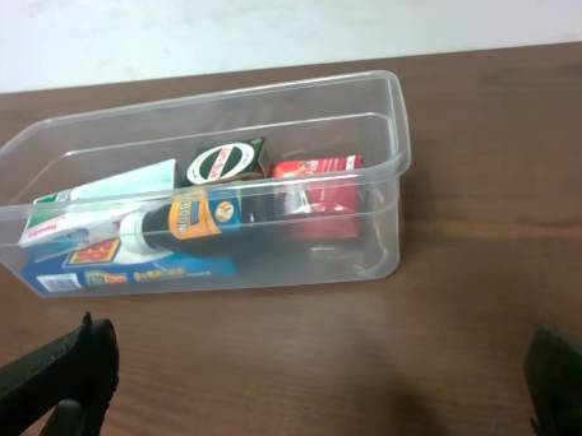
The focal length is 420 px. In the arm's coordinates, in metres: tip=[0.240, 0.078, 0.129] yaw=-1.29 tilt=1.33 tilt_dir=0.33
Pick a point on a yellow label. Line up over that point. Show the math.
Yellow label: pixel (199, 216)
Spot straight below the gripper: below the picture
Offset right in the picture ≈ -0.088 m
Offset up in the picture ≈ 0.139 m
Picture right, in the arm's axes = (cos(yaw), sin(yaw)) = (cos(-1.29), sin(-1.29)) = (0.277, -0.961)
Picture up, in the arm's axes = (-sin(yaw), cos(yaw)) = (0.961, 0.277)
Move = offset right * picture right + offset up * picture up = -0.088 * (0.277, -0.961) + 0.139 * (0.961, 0.277) = (0.109, 0.123) m
Target = tip + move = (0.240, 0.078) + (0.109, 0.123) = (0.349, 0.201) m
Distance to move = sqrt(0.109^2 + 0.123^2) = 0.164 m
Lined up already (within 0.02 m)? 0.164 >= 0.02, so no
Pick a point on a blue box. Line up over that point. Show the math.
Blue box: pixel (126, 277)
Spot straight below the gripper: below the picture
Offset right in the picture ≈ -0.167 m
Offset up in the picture ≈ 0.147 m
Picture right, in the arm's axes = (cos(yaw), sin(yaw)) = (cos(-1.29), sin(-1.29)) = (0.277, -0.961)
Picture up, in the arm's axes = (-sin(yaw), cos(yaw)) = (0.961, 0.277)
Move = offset right * picture right + offset up * picture up = -0.167 * (0.277, -0.961) + 0.147 * (0.961, 0.277) = (0.095, 0.201) m
Target = tip + move = (0.240, 0.078) + (0.095, 0.201) = (0.335, 0.279) m
Distance to move = sqrt(0.095^2 + 0.201^2) = 0.222 m
Lined up already (within 0.02 m)? 0.222 >= 0.02, so no
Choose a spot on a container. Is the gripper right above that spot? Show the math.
Container: pixel (384, 219)
Spot straight below the gripper: below the picture
Offset right in the picture ≈ 0.020 m
Offset up in the picture ≈ 0.128 m
Picture right, in the arm's axes = (cos(yaw), sin(yaw)) = (cos(-1.29), sin(-1.29)) = (0.277, -0.961)
Picture up, in the arm's axes = (-sin(yaw), cos(yaw)) = (0.961, 0.277)
Move = offset right * picture right + offset up * picture up = 0.020 * (0.277, -0.961) + 0.128 * (0.961, 0.277) = (0.129, 0.016) m
Target = tip + move = (0.240, 0.078) + (0.129, 0.016) = (0.369, 0.094) m
Distance to move = sqrt(0.129^2 + 0.016^2) = 0.130 m
Lined up (within 0.02 m)? 0.130 >= 0.02, so no
